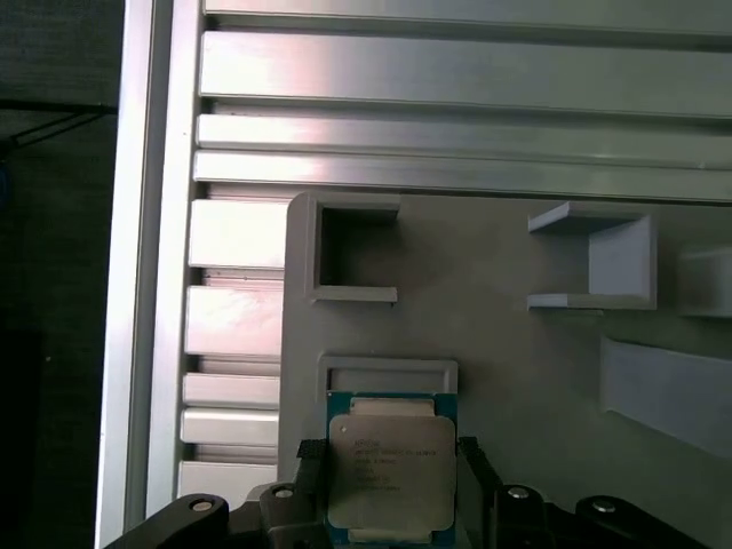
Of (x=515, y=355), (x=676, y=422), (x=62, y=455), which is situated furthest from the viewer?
(x=62, y=455)

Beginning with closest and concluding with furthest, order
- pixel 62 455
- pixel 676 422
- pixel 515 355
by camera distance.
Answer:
1. pixel 676 422
2. pixel 515 355
3. pixel 62 455

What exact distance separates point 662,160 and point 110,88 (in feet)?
4.01

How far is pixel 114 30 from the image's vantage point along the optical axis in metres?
1.09

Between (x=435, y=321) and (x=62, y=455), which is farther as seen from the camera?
(x=62, y=455)

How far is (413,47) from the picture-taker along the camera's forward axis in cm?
21.1

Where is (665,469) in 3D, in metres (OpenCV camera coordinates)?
(0.133, 0.084, 0.198)

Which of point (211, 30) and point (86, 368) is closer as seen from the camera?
point (211, 30)

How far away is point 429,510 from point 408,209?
12.0 centimetres

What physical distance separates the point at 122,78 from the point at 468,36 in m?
0.16

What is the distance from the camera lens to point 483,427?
198mm

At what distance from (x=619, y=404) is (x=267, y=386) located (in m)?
0.15

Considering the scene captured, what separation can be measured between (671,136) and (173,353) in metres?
0.25

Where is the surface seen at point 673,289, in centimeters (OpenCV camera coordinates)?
(13.8, 0.5, 20.1)

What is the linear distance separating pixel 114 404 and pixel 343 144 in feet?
0.52

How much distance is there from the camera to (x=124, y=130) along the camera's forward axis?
209 millimetres

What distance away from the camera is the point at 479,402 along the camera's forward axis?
0.20 metres

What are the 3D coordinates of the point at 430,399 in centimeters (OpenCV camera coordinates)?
(2.4, 4.3, 16.1)

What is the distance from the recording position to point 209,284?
213 mm

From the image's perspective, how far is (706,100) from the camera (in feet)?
0.69

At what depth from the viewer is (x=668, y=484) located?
19.8 cm

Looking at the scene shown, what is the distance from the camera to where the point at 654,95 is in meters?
0.21

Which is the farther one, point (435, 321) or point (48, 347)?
point (48, 347)
